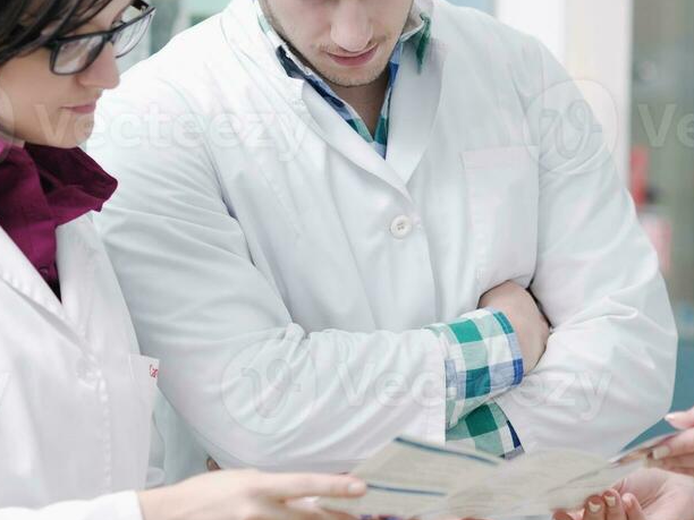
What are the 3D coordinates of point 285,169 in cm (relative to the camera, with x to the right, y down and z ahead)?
(-7, -10, 177)

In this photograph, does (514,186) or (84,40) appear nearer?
(84,40)

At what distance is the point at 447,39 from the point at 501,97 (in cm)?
9

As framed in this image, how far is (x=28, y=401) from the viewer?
4.64 ft

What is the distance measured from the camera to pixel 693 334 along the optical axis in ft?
11.7

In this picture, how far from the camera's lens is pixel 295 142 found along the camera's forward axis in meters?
1.78

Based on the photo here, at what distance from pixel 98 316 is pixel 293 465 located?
0.91ft

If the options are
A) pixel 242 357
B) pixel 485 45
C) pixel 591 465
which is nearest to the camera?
pixel 591 465

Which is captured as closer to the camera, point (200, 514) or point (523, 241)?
point (200, 514)

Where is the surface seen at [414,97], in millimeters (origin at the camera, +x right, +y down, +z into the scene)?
(74, -178, 1844)

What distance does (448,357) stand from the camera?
1663mm

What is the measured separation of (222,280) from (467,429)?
295 millimetres

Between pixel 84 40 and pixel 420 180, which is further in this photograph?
pixel 420 180

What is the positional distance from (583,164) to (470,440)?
14.0 inches

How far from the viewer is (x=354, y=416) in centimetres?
164

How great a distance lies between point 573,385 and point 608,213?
0.23m

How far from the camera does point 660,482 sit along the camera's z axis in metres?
1.83

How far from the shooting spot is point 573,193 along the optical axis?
1.85m

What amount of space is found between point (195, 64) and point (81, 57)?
1.18ft

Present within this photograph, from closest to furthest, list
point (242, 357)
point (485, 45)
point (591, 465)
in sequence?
point (591, 465), point (242, 357), point (485, 45)

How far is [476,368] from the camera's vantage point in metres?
1.68

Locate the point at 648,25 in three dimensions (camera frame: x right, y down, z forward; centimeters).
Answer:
(139, -108, 770)

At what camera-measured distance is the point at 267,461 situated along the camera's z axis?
1649 millimetres
